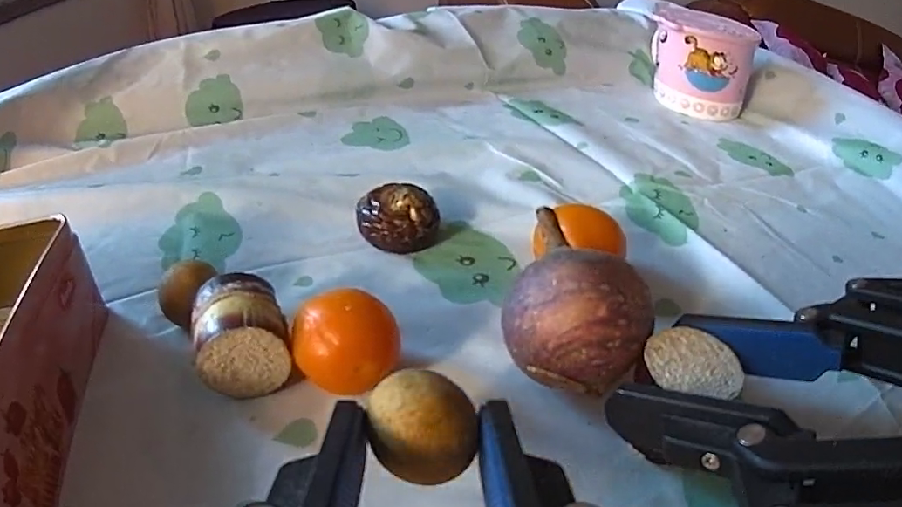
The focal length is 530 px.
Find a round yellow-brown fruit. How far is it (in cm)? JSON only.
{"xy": [424, 431], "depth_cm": 10.7}
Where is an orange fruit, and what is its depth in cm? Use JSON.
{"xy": [346, 345], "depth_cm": 15.6}
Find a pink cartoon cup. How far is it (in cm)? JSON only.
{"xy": [705, 53], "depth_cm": 36.7}
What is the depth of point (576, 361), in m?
0.146
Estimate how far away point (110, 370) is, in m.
0.177
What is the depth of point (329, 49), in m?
0.396
